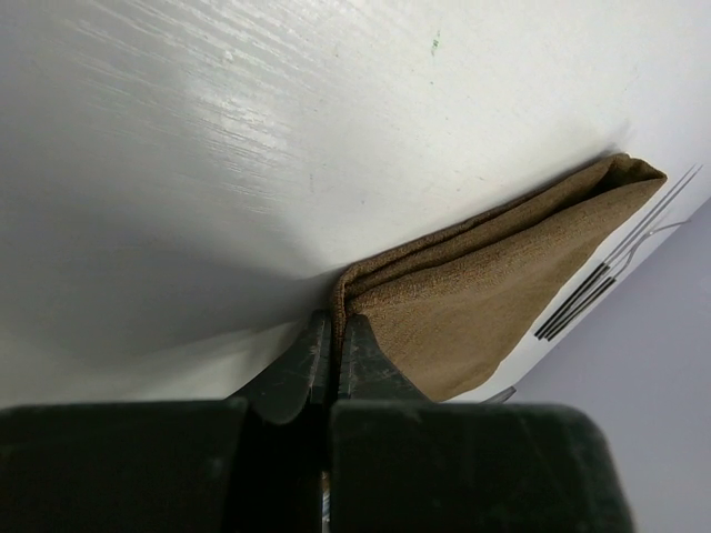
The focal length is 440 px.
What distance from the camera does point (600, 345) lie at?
746 millimetres

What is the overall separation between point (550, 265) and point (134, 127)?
210mm

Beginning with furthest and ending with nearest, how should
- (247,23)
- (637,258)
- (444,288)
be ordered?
1. (637,258)
2. (444,288)
3. (247,23)

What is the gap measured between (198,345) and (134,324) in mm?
24

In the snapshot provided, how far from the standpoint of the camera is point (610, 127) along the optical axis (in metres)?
0.20

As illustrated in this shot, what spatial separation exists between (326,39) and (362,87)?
0.02 m

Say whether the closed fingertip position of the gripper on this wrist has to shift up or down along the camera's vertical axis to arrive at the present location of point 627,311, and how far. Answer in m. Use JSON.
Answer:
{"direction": "down", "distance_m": 0.048}

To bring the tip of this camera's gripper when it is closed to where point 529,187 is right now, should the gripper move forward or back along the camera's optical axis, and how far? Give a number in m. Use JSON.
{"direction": "forward", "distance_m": 0.042}

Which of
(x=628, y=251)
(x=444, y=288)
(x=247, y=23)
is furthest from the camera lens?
(x=628, y=251)

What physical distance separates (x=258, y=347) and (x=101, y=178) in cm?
8.4

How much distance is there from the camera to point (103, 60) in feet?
0.20

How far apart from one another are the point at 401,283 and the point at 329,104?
79 millimetres

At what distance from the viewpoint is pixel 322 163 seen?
0.10 meters

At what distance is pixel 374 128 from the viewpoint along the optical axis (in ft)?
0.35

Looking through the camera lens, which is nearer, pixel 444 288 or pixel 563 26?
pixel 563 26

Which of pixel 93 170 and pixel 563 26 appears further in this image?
pixel 563 26

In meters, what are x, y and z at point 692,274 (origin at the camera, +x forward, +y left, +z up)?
(0.663, -0.515, -0.003)

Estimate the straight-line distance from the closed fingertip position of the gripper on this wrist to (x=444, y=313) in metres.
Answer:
0.06

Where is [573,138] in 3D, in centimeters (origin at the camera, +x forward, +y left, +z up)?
(18.4, -9.2, 5.7)

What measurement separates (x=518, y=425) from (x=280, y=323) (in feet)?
0.39

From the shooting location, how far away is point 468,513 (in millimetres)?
29

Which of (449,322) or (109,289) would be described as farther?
(449,322)

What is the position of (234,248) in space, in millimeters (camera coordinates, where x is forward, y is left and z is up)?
(106, 30, 6)

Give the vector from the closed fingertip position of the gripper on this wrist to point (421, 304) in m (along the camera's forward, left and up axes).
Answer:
(0.020, -0.030, 0.004)

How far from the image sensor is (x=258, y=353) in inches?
5.88

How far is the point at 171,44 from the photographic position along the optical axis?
0.218 ft

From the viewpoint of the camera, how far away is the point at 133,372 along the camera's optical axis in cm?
11.6
